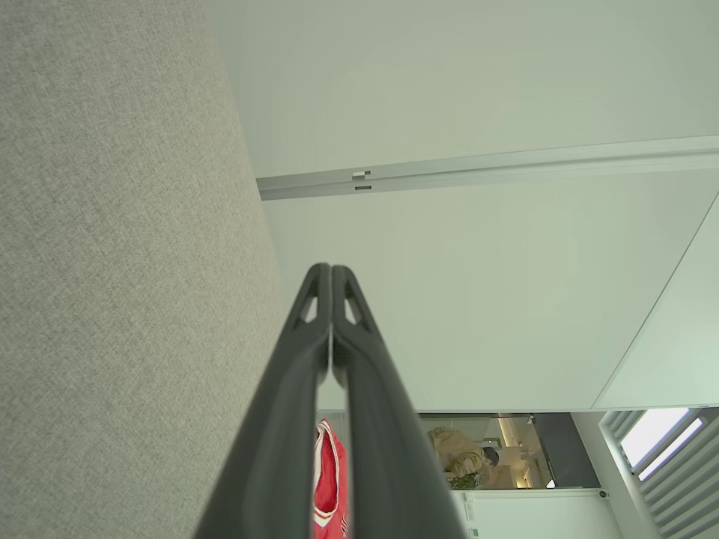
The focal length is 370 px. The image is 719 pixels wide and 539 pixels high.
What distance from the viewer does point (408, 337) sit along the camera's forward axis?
106.0 centimetres

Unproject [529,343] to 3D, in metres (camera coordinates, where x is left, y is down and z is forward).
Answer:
(-0.471, 0.208, 1.092)

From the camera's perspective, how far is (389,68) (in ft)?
2.04

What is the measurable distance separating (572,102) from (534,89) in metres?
0.08

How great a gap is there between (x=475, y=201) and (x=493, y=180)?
5.3cm

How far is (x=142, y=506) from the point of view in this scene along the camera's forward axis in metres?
0.18

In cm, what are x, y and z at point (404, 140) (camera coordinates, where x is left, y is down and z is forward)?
(-8.3, -24.8, 70.6)

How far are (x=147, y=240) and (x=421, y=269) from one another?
770mm

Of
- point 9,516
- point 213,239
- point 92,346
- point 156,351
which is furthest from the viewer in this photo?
point 213,239

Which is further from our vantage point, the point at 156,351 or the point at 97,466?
the point at 156,351

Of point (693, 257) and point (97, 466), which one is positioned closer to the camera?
point (97, 466)

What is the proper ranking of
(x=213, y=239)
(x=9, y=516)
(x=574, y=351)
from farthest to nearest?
(x=574, y=351), (x=213, y=239), (x=9, y=516)

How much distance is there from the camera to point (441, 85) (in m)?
0.65

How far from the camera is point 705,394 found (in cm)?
128.0

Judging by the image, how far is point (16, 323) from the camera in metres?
0.12

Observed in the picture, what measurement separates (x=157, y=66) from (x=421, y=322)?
2.995ft

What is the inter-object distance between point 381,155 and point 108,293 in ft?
2.07

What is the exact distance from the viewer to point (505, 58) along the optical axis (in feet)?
2.06

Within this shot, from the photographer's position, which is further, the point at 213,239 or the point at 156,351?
the point at 213,239

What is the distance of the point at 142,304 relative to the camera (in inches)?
7.21

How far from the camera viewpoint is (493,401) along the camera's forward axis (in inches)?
49.81

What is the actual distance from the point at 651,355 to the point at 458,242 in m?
0.74

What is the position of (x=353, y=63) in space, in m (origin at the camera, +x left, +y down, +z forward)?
(0.011, -0.355, 0.614)
